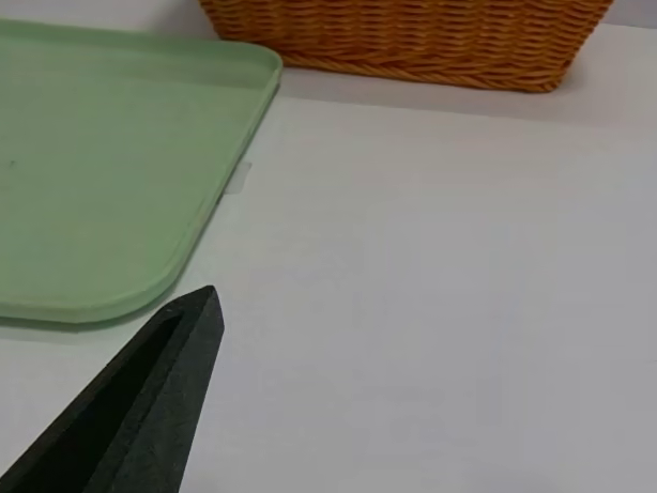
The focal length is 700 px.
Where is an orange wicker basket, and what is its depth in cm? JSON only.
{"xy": [460, 16], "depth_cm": 40.5}
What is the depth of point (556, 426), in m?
0.24
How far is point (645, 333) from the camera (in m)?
0.28
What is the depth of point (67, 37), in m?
0.43
